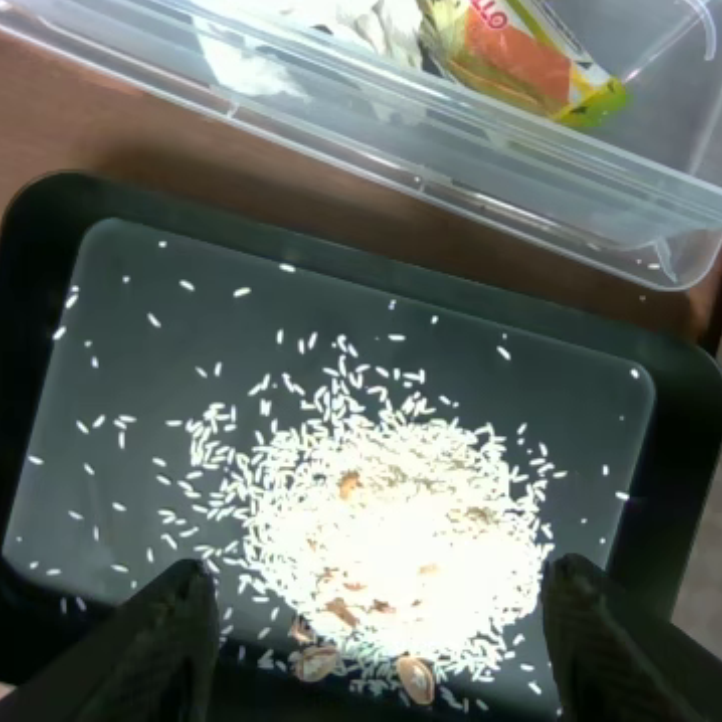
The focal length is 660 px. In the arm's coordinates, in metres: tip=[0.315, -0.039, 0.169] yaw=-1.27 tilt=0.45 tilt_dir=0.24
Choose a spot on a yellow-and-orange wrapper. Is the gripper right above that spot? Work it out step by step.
Yellow-and-orange wrapper: pixel (499, 41)
Where the gripper would land: (357, 439)
Error right in the image ≈ 0.054 m
Error up in the image ≈ 0.157 m
Image right, in the arm's axes = (cos(yaw), sin(yaw)) = (cos(-1.27), sin(-1.27)) = (0.296, -0.955)
Image up, in the arm's axes = (-sin(yaw), cos(yaw)) = (0.955, 0.296)
Move = error right × image right + error up × image up = 0.054 × (0.296, -0.955) + 0.157 × (0.955, 0.296) = (0.166, -0.005) m
New position = tip + move = (0.315, -0.039) + (0.166, -0.005) = (0.481, -0.044) m
Distance to move = √(0.166² + (-0.005)²) = 0.166 m
Lined up (within 0.02 m)? 0.166 ≥ 0.02, so no
